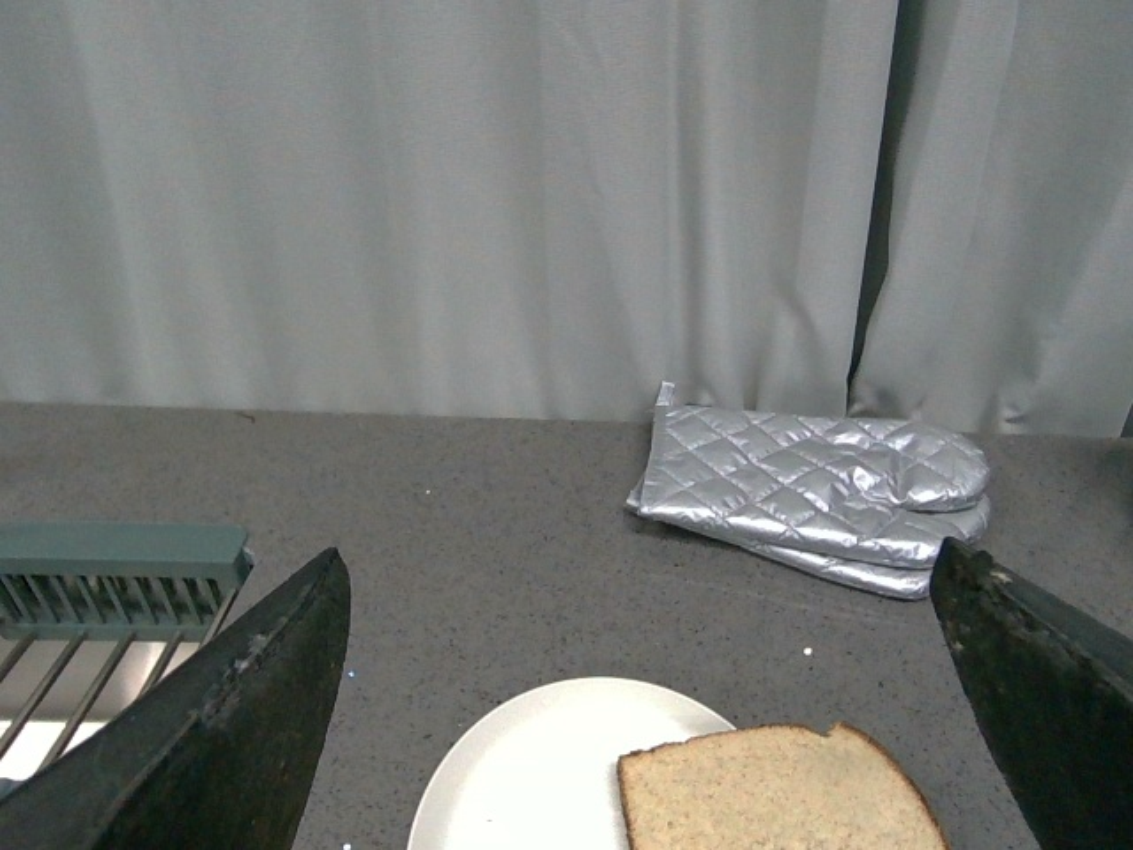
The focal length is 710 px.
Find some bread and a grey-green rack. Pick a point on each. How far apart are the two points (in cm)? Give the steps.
Bread: at (781, 788), depth ≈ 32.7 cm
Grey-green rack: at (107, 583), depth ≈ 46.1 cm
Offset in the image plane ≈ 40.8 cm
Depth offset = 46.1 - 32.7 = 13.4 cm
Straight-line distance = sqrt(offset in the image plane^2 + depth offset^2) = sqrt(40.8^2 + 13.4^2) = 42.9 cm
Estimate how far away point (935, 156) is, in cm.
50.0
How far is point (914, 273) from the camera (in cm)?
54.9
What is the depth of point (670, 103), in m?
0.51
